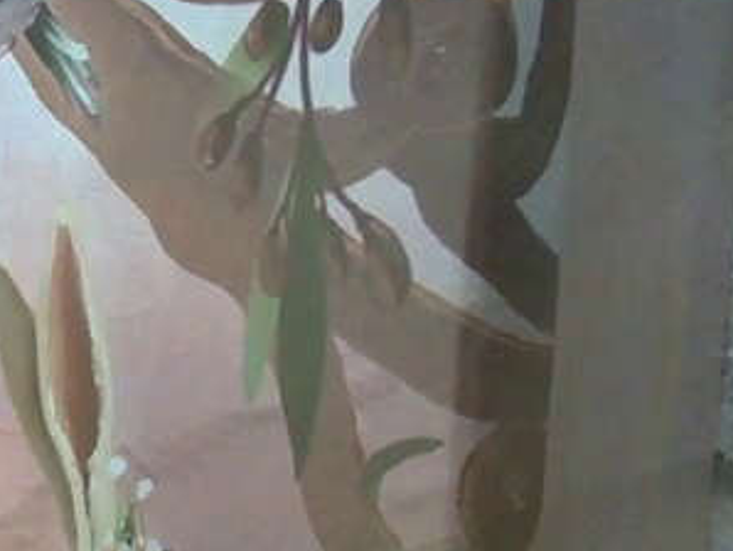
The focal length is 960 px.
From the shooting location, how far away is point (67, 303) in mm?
96

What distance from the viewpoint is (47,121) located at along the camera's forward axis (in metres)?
0.099

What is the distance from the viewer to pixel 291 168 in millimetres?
82

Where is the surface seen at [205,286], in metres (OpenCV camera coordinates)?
(-0.014, 0.001, 0.086)

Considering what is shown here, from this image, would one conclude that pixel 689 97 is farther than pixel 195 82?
Yes

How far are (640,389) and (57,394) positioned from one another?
0.206ft

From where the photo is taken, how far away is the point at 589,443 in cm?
9.4

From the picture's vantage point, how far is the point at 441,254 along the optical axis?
0.245 ft

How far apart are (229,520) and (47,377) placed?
28 millimetres

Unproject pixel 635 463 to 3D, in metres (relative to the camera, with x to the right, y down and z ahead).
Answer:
(0.030, 0.021, 0.108)

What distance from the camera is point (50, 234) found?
9.8cm

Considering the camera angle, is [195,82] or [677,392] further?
[677,392]

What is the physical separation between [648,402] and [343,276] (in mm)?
49

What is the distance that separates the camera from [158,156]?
9.0 centimetres

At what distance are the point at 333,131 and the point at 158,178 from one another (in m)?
0.019

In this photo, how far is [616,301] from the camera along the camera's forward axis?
99mm

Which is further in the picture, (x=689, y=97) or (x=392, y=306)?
(x=689, y=97)

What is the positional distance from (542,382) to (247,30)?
4.0cm

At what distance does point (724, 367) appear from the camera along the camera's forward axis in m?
0.140

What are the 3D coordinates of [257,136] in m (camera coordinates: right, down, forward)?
(-0.010, -0.012, 0.084)
